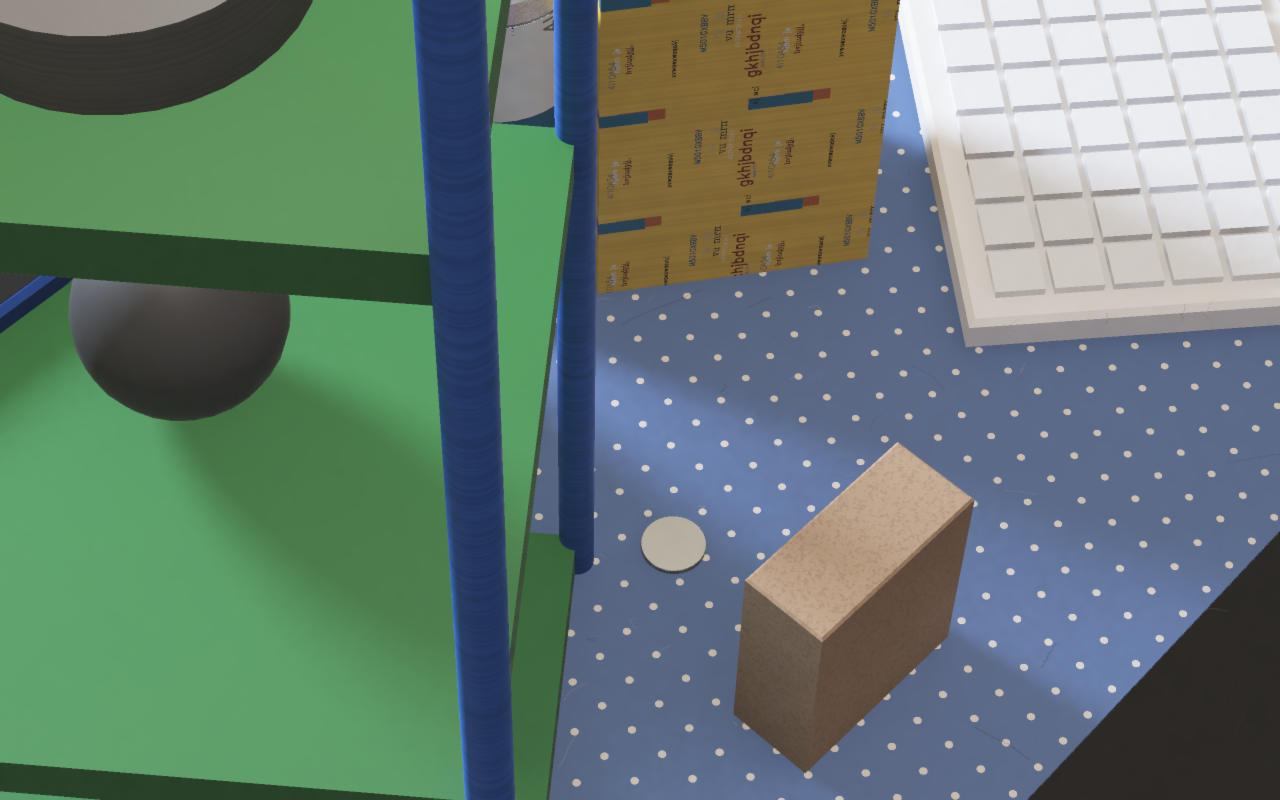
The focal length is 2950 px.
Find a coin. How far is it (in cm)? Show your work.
Position in the image: (673, 545)
Edges: (641, 545), (705, 545)
Size in the image = 705 - 641 = 64 px
Actual size ≈ 1.9 cm
Distance from the camera = focal length * actual size / size in the image = 2950 * 1.9 / 64 = 87.6 cm
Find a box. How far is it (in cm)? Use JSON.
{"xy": [850, 606], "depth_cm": 78.8}
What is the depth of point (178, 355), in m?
0.636
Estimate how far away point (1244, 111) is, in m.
0.971
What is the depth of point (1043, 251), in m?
0.937
